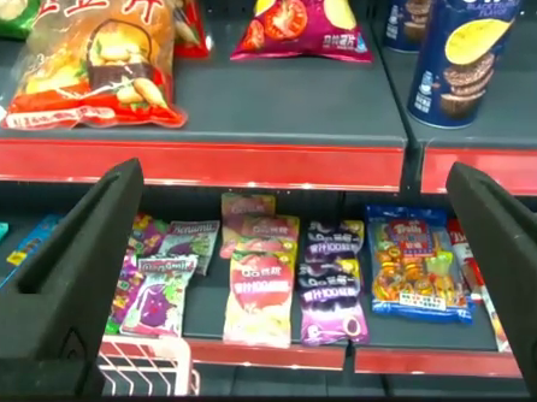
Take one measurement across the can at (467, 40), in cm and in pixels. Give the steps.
Physical size ≈ 6.5 cm
Edge pixels: (427, 25), (501, 54)
Apparent size = √((501 - 427)² + (54 - 25)²) = 79 px
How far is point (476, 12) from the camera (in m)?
0.29
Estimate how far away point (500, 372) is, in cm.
63.5
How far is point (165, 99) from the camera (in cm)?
36.8
